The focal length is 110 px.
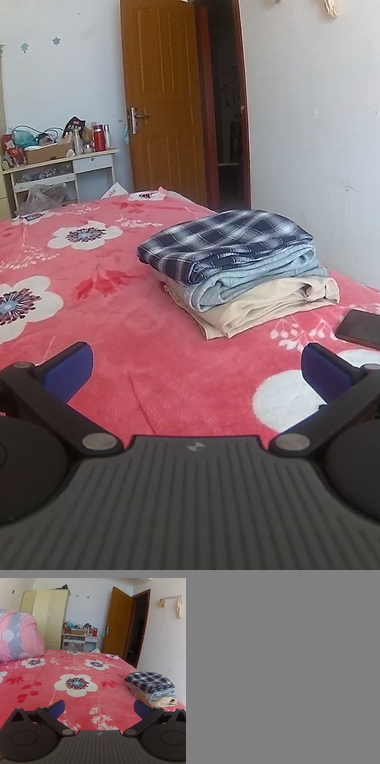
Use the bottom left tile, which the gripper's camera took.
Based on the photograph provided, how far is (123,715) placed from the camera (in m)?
0.391

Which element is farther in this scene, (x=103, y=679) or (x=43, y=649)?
(x=43, y=649)

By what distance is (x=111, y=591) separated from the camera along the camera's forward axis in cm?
221.2

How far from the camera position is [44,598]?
1.686 metres

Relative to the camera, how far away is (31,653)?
885 mm

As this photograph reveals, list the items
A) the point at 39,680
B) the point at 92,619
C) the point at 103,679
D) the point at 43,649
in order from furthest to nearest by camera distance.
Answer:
the point at 92,619, the point at 43,649, the point at 103,679, the point at 39,680

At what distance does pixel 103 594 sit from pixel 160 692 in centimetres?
275.1

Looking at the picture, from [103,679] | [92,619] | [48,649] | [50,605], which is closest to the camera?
[103,679]

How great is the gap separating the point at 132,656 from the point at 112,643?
1.019 metres

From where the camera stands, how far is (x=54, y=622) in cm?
197.6

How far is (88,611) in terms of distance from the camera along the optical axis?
7.757ft

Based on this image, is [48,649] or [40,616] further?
[40,616]

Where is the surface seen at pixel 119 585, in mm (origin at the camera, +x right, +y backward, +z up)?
(686, -2171, 2356)

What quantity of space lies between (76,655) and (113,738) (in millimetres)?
1172

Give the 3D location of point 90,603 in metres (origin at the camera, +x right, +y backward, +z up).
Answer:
(-0.072, -2.297, 1.685)

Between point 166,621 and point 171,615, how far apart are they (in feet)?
0.500

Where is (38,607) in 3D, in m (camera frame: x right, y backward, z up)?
(-1.150, -1.725, 1.336)

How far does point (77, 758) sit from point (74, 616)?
107.39 inches

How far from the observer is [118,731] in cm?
5.9

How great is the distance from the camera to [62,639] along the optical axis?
2.211 metres

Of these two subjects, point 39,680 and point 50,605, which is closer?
point 39,680

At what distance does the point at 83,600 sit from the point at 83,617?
0.483 meters

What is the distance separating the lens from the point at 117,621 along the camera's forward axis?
231.9 centimetres
